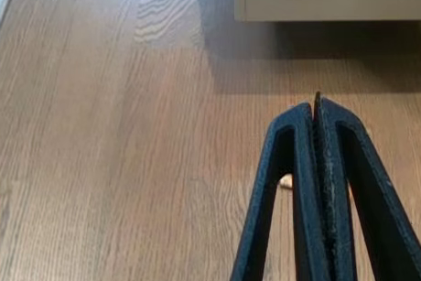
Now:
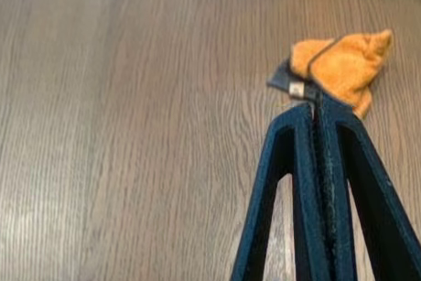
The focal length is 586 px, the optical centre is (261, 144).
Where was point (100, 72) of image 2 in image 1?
[111, 161]
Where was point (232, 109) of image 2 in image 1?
[228, 197]
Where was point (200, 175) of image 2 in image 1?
[199, 256]
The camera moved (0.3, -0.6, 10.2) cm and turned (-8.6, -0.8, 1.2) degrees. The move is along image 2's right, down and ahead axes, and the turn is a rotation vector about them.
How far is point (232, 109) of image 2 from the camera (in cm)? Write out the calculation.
Match in image 1: (228, 197)
Lens distortion: small
With the camera's turn undone = (228, 197) rotated by (8.6, 0.8, -1.2) degrees = (236, 109)
Parallax in x = 236 - 232 = 4 px, too small to triangulate
Estimated depth ≈ 84.0 cm
